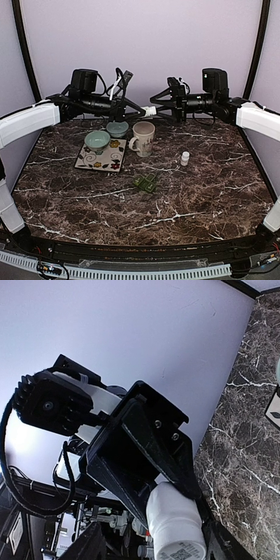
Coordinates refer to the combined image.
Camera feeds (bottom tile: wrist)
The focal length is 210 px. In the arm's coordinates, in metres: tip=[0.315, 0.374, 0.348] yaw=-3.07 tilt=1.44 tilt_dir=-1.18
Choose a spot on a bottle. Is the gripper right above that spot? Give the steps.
Bottle: at (175, 523)
Spot straight below the gripper: (161, 532)
Offset right in the picture ~ 0.005 m
Offset up in the picture ~ 0.004 m
Picture right, in the arm's axes = (cos(yaw), sin(yaw)) = (cos(-3.07), sin(-3.07)) = (-0.997, -0.072)
Picture up, in the arm's axes = (-sin(yaw), cos(yaw)) = (0.072, -0.997)
Move = offset right * picture right + offset up * picture up = 0.005 * (-0.997, -0.072) + 0.004 * (0.072, -0.997) = (-0.005, -0.004) m
Target = tip + move = (0.315, 0.374) + (-0.005, -0.004) = (0.310, 0.370) m
Length of the move = sqrt((-0.005)**2 + (-0.004)**2) = 0.006 m
Lined up (within 0.02 m)? 0.006 < 0.02, so yes
